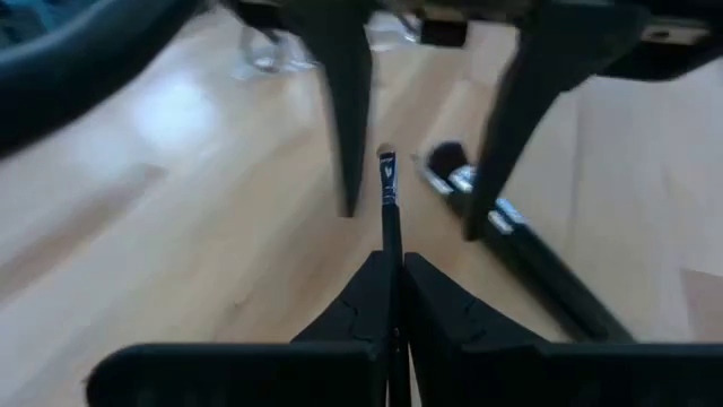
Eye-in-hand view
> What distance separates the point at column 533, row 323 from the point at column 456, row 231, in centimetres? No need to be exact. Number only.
5
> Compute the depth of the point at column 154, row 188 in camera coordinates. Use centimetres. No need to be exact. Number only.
21
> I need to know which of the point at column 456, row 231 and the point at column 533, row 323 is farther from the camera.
point at column 456, row 231
